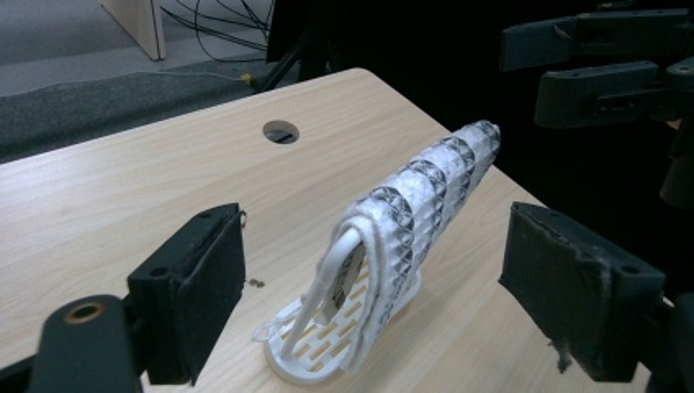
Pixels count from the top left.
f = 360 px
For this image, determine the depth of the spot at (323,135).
Approx. 49.7 centimetres.
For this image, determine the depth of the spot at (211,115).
Approx. 46.7 centimetres.
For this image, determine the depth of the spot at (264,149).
Approx. 44.9 centimetres.
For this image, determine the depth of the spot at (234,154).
Approx. 43.0 centimetres.
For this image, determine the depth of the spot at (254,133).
Approx. 46.4 centimetres.
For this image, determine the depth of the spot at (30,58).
Approx. 135.0 centimetres.
